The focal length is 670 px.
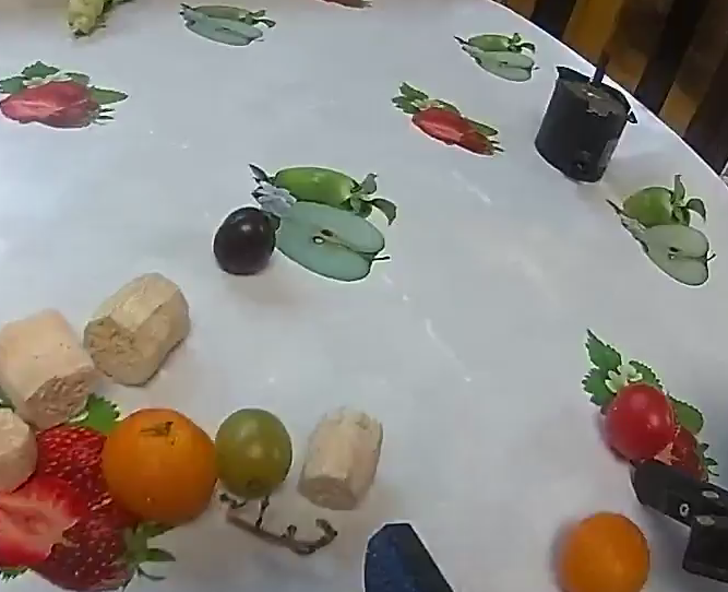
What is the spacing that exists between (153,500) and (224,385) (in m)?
0.066

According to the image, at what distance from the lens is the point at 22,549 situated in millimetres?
162

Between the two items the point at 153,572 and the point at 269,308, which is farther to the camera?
the point at 269,308

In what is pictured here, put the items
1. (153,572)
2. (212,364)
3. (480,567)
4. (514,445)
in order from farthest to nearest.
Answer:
(514,445)
(212,364)
(480,567)
(153,572)

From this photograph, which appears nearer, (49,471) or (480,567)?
(49,471)

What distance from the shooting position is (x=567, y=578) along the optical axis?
21.4cm

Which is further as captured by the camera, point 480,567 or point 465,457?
point 465,457

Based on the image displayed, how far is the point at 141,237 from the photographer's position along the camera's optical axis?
11.13 inches

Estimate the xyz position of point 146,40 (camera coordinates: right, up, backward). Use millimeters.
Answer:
(-143, 184, -435)

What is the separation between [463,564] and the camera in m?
0.218

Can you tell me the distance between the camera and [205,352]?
0.246 meters

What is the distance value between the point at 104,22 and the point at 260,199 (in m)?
0.229

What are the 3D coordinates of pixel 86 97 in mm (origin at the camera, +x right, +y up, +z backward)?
(-153, 118, -353)

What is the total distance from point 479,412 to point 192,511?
13.2 cm

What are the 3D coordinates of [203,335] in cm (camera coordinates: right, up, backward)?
(-6.1, -1.5, -25.0)

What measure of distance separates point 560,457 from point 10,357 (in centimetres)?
21.6

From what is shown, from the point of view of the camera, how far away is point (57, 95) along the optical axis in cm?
34.3

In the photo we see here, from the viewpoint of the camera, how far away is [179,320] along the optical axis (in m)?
0.227

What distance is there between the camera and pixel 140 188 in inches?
12.12

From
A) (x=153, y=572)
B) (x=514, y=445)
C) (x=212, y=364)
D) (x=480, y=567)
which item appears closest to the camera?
(x=153, y=572)

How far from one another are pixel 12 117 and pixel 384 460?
257 mm

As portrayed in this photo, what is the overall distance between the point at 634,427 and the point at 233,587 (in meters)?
0.176

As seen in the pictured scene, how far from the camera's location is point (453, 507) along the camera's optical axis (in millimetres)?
235
